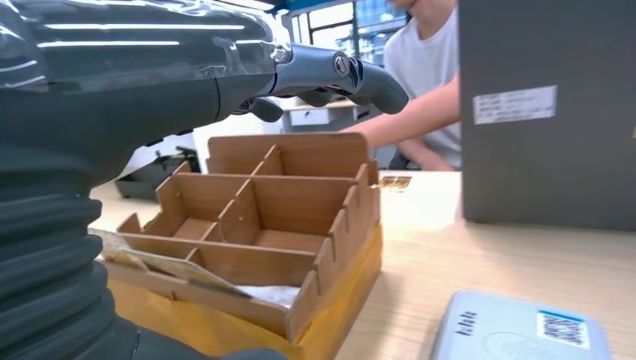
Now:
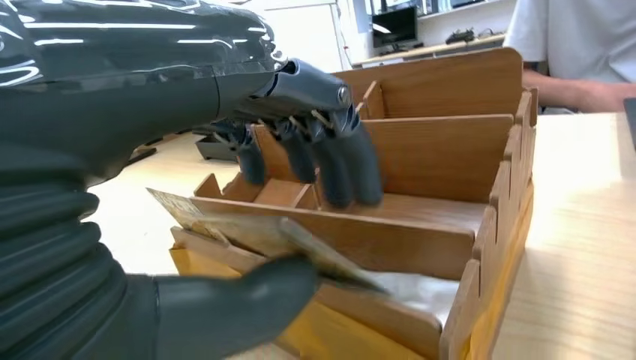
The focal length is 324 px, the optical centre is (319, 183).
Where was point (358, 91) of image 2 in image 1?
[263, 152]
